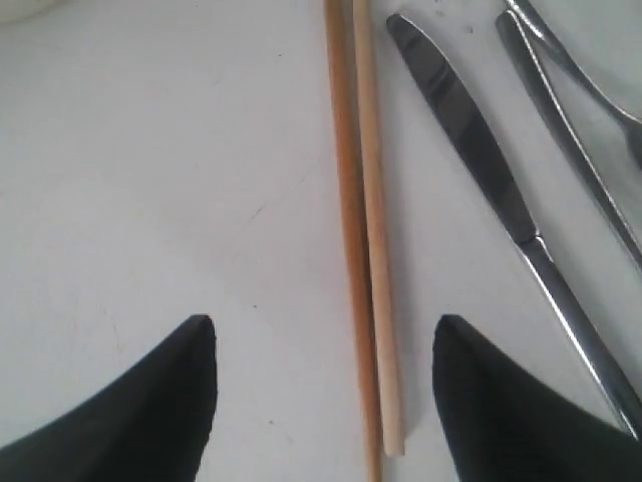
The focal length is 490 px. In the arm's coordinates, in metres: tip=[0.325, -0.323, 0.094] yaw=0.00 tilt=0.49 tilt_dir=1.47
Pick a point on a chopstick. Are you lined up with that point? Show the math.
Chopstick: at (335, 20)
Going straight down, the gripper lands at: (315, 325)
Gap right in the picture ≈ 0.009 m
Gap up in the picture ≈ 0.122 m
Picture right, in the arm's axes = (cos(yaw), sin(yaw)) = (cos(0.00), sin(0.00)) = (1.000, 0.000)
Picture up, in the arm's axes = (-sin(yaw), cos(yaw)) = (0.000, 1.000)
Move = gap right × picture right + gap up × picture up = 0.009 × (1.000, 0.000) + 0.122 × (0.000, 1.000) = (0.009, 0.122) m
Target = tip + move = (0.325, -0.323) + (0.009, 0.122) = (0.334, -0.201) m
Length of the move = √(0.009² + 0.122²) = 0.122 m
Lined up (within 0.02 m)? 0.122 ≥ 0.02, so no
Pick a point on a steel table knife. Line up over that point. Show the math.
Steel table knife: at (448, 99)
Going straight down, the gripper lands at: (315, 325)
Gap right in the picture ≈ 0.054 m
Gap up in the picture ≈ 0.089 m
Picture right, in the arm's axes = (cos(yaw), sin(yaw)) = (cos(0.00), sin(0.00)) = (1.000, 0.000)
Picture up, in the arm's axes = (-sin(yaw), cos(yaw)) = (0.000, 1.000)
Move = gap right × picture right + gap up × picture up = 0.054 × (1.000, 0.000) + 0.089 × (0.000, 1.000) = (0.054, 0.089) m
Target = tip + move = (0.325, -0.323) + (0.054, 0.089) = (0.379, -0.234) m
Length of the move = √(0.054² + 0.089²) = 0.104 m
Lined up already (within 0.02 m)? 0.104 ≥ 0.02, so no
